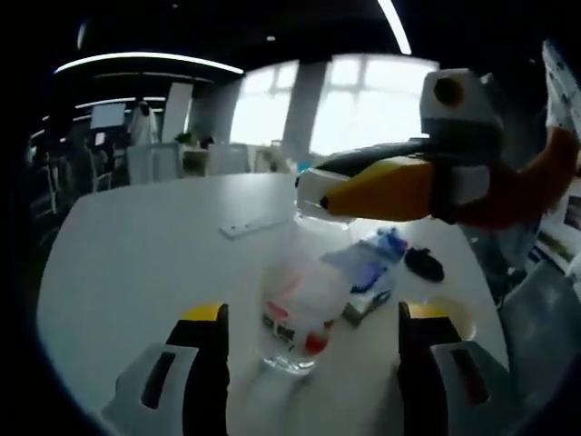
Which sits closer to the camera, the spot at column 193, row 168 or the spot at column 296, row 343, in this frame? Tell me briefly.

The spot at column 296, row 343.

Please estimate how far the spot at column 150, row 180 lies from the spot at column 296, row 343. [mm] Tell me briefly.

Roughly 1314 mm in a straight line.

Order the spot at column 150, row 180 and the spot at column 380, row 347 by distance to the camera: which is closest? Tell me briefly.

It's the spot at column 380, row 347.

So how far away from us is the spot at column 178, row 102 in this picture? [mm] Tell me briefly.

About 3505 mm from the camera.

